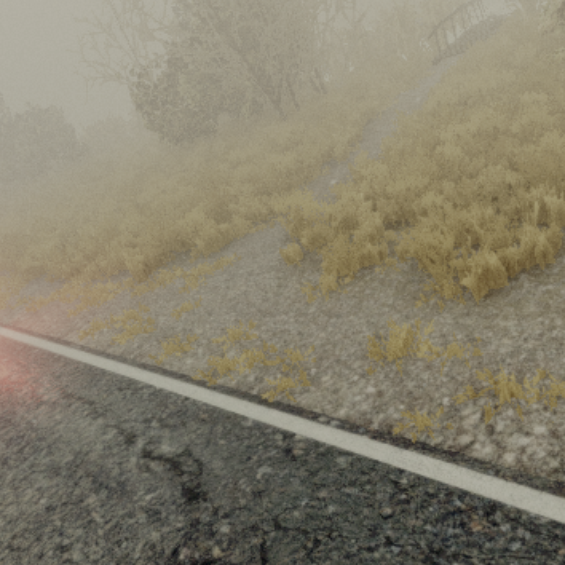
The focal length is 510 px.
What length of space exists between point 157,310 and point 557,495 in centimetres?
642

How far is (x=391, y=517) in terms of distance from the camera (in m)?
3.07

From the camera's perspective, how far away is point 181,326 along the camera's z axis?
725cm

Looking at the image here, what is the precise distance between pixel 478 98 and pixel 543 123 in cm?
337

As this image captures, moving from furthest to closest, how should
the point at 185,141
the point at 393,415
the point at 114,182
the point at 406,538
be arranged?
the point at 185,141 > the point at 114,182 > the point at 393,415 > the point at 406,538

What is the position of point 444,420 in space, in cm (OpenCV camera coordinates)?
(127, 108, 378)

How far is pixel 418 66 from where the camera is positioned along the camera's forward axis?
1656cm

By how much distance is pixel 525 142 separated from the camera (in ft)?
25.7

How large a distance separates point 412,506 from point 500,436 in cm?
88

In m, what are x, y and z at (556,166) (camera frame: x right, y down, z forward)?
(3.26, -1.36, 5.92)

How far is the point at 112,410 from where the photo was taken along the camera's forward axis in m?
5.63

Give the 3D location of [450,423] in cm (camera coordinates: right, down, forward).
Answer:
(127, 106, 364)

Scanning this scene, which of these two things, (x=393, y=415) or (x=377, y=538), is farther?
(x=393, y=415)

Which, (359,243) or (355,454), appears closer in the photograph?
(355,454)

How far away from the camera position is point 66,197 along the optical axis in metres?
21.1

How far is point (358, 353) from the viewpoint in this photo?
16.5 feet

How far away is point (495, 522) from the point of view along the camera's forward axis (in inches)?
109

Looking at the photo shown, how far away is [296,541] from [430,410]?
4.85 feet

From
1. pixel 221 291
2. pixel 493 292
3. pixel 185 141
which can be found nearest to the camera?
pixel 493 292

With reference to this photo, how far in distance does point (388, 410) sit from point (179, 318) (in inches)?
163

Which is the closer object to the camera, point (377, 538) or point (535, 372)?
point (377, 538)

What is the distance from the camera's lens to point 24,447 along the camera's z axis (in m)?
5.65

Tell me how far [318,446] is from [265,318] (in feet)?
8.87
